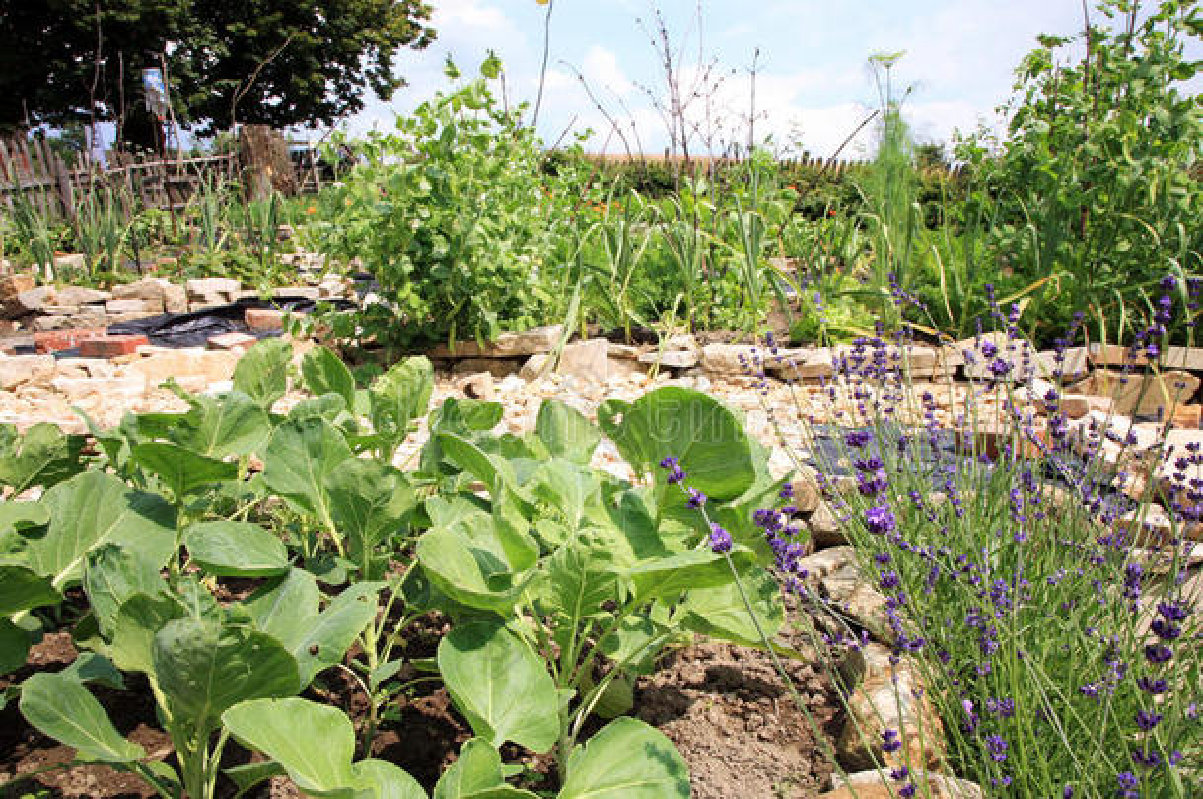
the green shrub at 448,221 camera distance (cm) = 405.5
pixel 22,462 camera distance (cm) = 214.8
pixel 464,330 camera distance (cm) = 444.4
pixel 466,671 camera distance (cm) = 181.2
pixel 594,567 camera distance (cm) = 183.0
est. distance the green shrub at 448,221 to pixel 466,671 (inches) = 100.1
